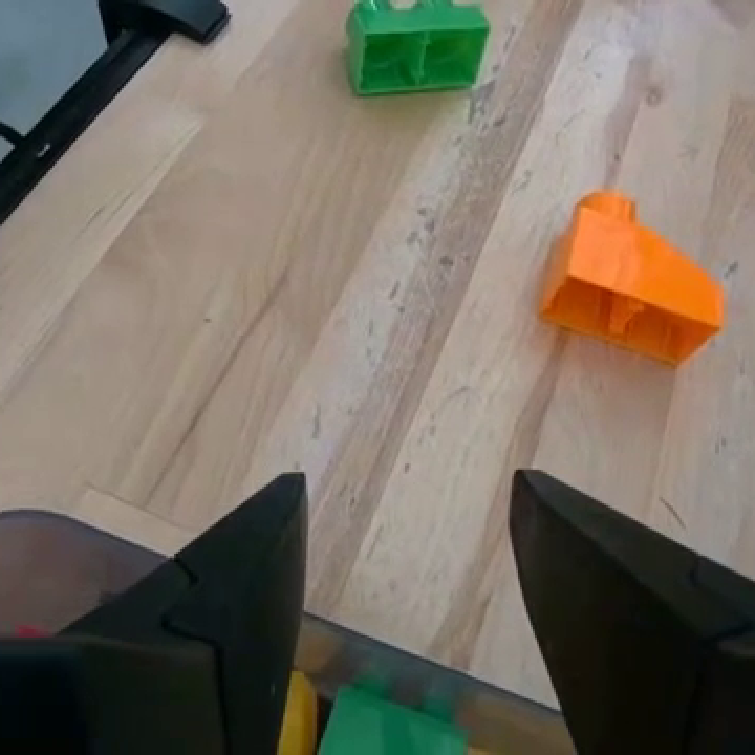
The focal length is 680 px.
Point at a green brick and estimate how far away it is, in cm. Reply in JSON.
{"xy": [414, 45], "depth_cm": 32.0}
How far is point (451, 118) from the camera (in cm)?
33.4
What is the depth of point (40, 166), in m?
0.292
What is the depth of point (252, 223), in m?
0.292
